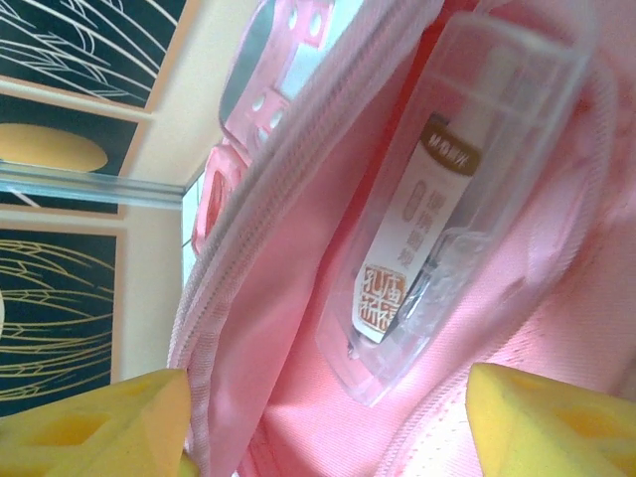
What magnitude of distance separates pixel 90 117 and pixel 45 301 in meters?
0.336

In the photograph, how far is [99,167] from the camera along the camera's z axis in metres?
0.703

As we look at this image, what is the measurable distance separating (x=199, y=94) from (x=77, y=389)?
536mm

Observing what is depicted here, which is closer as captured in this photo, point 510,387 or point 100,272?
point 510,387

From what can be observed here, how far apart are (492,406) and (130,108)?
0.594 m

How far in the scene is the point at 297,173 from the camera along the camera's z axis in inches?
3.65

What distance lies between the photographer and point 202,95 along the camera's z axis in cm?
51.7

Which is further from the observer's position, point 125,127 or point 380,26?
point 125,127

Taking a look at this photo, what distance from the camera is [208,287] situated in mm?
96

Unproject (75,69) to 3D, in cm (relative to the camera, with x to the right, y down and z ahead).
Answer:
(-29.0, -20.7, 46.4)

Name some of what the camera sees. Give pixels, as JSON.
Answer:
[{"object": "clear case", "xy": [447, 199]}]

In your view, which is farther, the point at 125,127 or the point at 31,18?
the point at 125,127

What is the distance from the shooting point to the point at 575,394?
2.84 inches

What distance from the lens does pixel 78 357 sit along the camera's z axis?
678mm

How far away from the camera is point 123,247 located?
2.496ft

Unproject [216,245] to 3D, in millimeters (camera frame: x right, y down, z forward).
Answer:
(-25, 1, 95)

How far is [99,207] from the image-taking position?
29.69 inches

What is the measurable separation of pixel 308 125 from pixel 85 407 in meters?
0.073
